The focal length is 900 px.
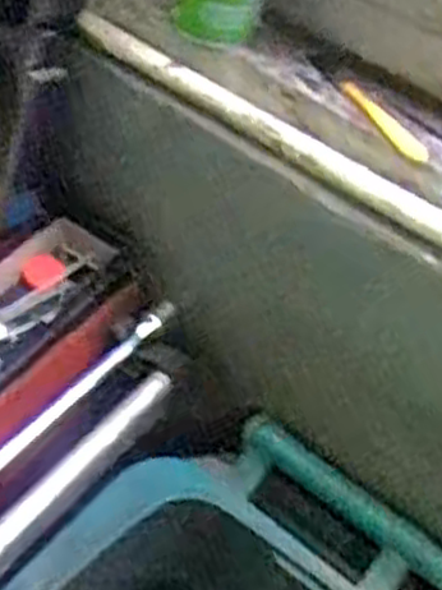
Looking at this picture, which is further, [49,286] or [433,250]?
[49,286]

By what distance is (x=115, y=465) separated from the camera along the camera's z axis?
0.731 m

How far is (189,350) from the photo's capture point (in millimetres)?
790

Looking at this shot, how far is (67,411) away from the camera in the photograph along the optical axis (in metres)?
0.732

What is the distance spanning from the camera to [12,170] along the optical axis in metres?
0.748

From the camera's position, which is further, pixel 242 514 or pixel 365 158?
pixel 242 514

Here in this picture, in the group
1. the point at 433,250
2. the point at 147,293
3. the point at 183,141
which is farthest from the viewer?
the point at 147,293

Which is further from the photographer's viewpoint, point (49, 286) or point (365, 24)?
point (49, 286)

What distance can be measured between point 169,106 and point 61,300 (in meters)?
0.195

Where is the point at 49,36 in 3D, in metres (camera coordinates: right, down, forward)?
(-0.132, -0.200, 0.675)

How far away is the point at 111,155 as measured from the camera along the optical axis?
2.422 feet

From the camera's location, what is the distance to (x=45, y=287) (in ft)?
2.506

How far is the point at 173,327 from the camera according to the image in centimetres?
79.1

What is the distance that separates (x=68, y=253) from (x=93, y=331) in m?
0.072

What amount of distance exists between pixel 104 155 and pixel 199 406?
0.746ft

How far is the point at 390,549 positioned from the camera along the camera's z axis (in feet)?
2.364

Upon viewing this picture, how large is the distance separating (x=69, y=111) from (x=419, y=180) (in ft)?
0.937

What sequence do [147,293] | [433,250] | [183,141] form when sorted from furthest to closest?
[147,293]
[183,141]
[433,250]

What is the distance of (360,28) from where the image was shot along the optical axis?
2.093 feet

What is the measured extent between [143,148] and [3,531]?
1.025 ft

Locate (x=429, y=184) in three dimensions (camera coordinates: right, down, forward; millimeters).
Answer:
(138, -74, 602)

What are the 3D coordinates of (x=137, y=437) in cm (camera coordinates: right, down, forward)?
(-6.9, 11.5, 74.5)

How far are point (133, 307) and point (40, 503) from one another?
187 mm
